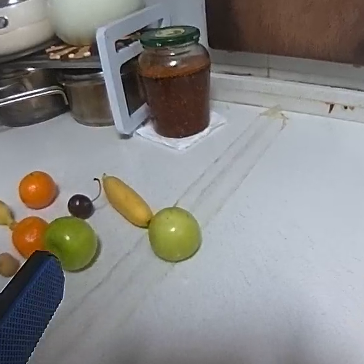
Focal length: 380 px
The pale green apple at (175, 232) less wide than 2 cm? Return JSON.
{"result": false}

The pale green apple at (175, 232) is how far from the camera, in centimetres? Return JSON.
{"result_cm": 32.7}

